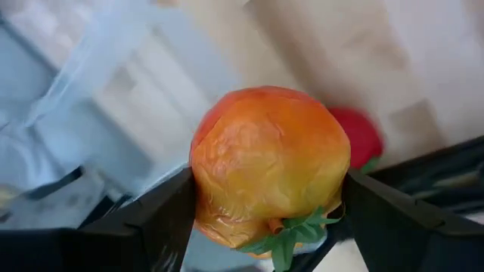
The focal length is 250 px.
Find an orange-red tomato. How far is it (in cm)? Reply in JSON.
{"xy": [269, 166], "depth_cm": 8.7}
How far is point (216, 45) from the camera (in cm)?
23.9
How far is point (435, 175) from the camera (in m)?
0.239
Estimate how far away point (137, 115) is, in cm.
31.8
